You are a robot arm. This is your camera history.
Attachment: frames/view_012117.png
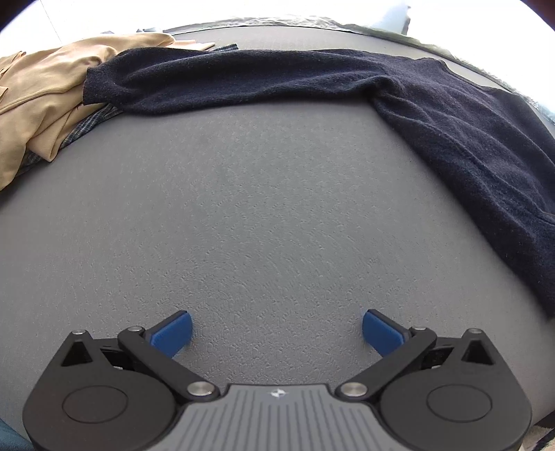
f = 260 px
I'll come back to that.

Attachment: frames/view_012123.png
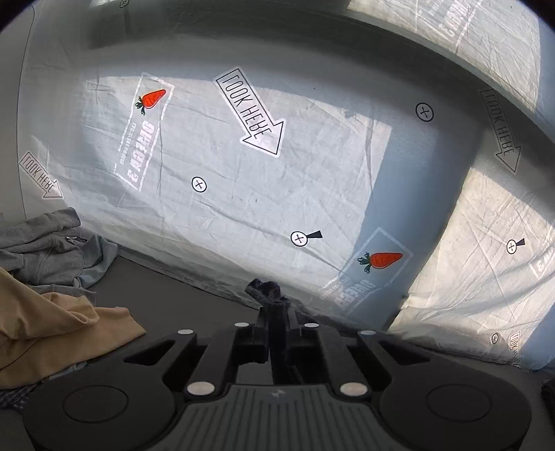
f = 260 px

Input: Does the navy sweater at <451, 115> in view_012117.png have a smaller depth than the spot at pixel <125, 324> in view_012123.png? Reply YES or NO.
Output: YES
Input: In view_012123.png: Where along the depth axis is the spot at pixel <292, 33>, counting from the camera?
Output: Approximately 269 mm
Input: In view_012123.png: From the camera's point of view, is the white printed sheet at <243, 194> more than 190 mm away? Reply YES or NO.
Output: YES
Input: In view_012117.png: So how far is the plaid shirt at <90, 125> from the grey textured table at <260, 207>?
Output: Approximately 274 mm
